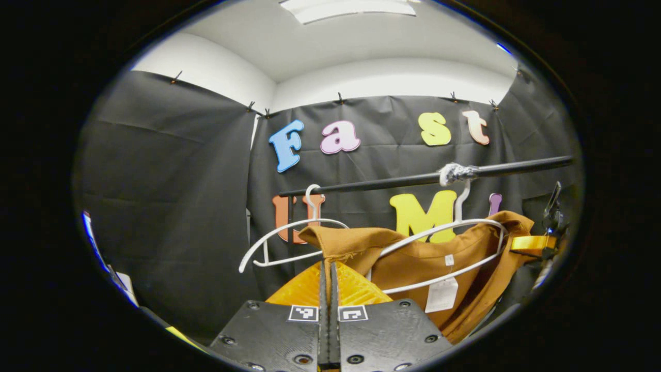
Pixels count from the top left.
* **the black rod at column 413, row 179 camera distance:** 213 millimeters
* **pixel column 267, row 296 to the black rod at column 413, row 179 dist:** 1061 millimeters
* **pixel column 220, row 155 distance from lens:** 717 millimeters
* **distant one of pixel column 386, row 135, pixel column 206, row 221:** pixel column 386, row 135
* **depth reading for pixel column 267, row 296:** 753 millimeters
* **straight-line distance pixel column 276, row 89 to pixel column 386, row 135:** 1646 millimeters
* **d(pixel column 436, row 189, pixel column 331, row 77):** 1593 millimeters
